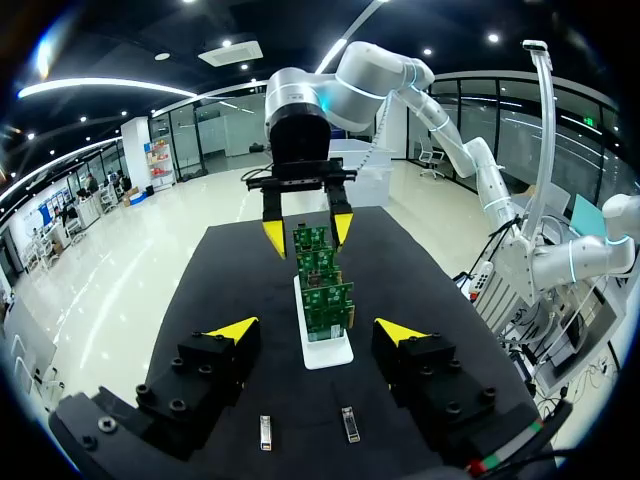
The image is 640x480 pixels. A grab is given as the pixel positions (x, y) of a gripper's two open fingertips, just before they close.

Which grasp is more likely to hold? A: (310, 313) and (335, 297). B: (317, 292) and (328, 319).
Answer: B

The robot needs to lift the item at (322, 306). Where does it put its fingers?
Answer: [[293, 310], [360, 297]]

